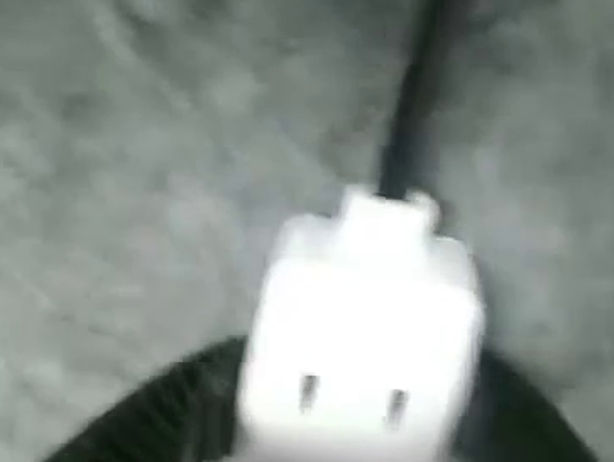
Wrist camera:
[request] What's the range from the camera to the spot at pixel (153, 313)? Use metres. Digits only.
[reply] 0.121
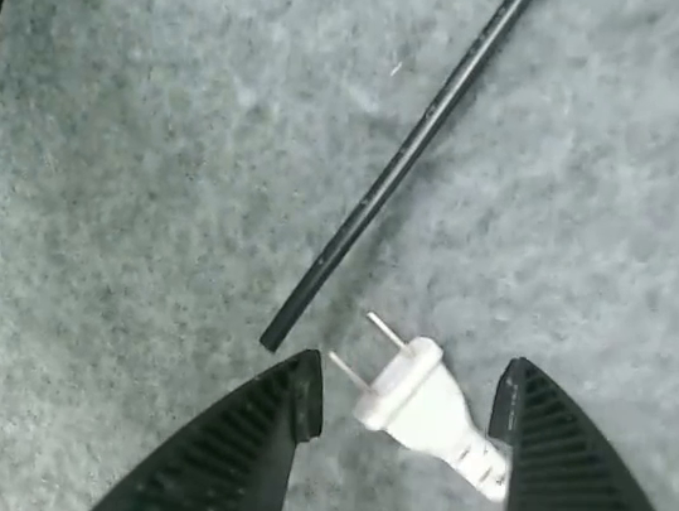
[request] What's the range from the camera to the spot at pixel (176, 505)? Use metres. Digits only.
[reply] 0.084
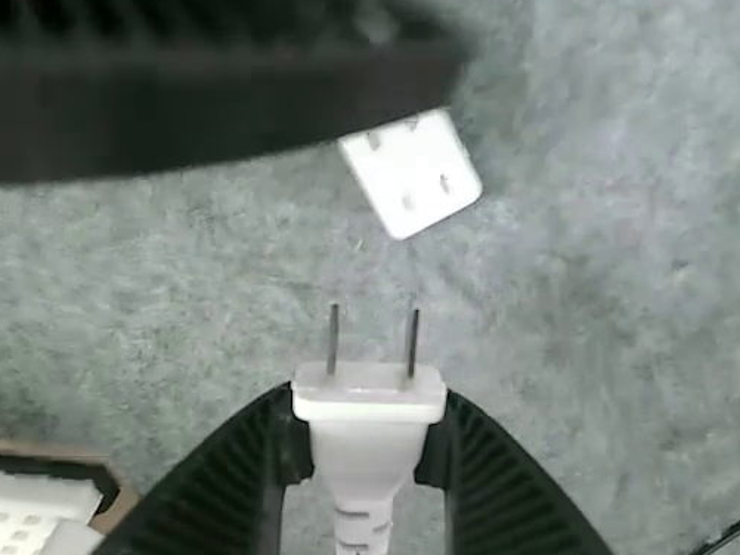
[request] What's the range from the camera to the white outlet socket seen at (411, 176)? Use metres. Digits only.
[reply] 0.194
